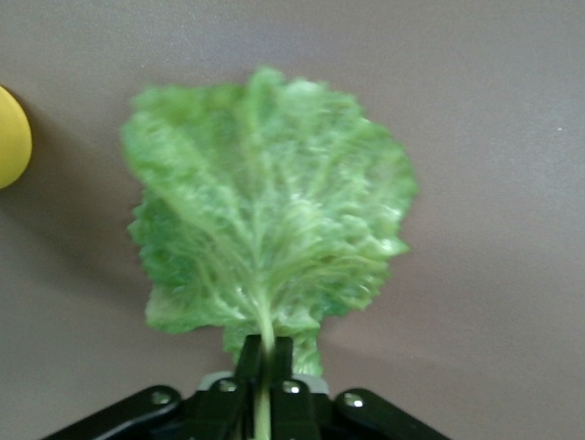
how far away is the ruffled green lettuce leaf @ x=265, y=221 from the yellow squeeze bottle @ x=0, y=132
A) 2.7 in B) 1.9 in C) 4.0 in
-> C
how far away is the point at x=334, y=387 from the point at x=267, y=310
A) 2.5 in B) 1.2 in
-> A
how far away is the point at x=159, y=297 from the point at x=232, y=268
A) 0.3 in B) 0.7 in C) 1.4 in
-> C
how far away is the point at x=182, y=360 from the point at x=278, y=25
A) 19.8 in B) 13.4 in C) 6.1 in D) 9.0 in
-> C
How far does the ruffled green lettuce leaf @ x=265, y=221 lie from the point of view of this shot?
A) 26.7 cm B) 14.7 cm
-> B
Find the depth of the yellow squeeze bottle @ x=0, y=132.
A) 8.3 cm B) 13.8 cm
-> B
